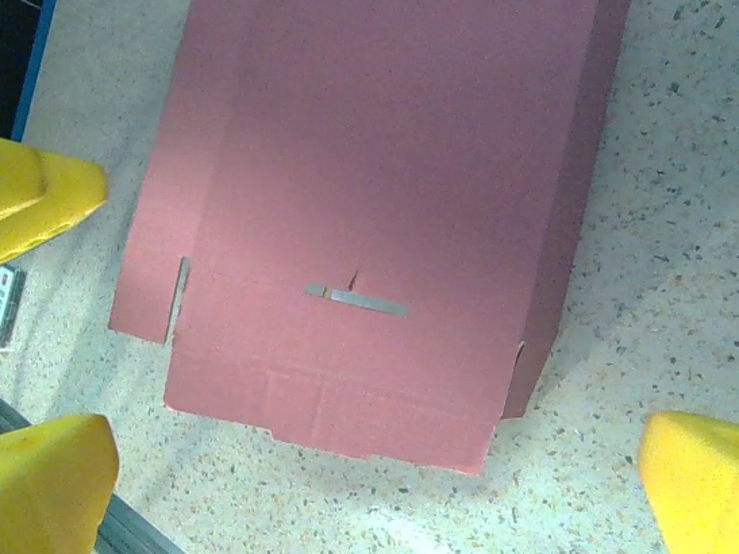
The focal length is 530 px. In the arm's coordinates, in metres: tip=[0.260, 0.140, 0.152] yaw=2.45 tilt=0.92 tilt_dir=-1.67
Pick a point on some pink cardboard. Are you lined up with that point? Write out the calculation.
Pink cardboard: pixel (383, 116)
Spot straight below the gripper: (596, 407)
Gap right in the image ≈ -0.043 m
Gap up in the image ≈ 0.103 m
Image right, in the arm's axes = (cos(yaw), sin(yaw)) = (cos(2.45), sin(2.45)) = (-0.770, 0.638)
Image up, in the arm's axes = (-sin(yaw), cos(yaw)) = (-0.638, -0.770)
Move = gap right * image right + gap up * image up = -0.043 * (-0.770, 0.638) + 0.103 * (-0.638, -0.770) = (-0.033, -0.107) m
Target = tip + move = (0.260, 0.140) + (-0.033, -0.107) = (0.227, 0.033) m
Length of the move = sqrt((-0.033)^2 + (-0.107)^2) = 0.112 m
Lined up (within 0.02 m)? 0.112 >= 0.02, so no
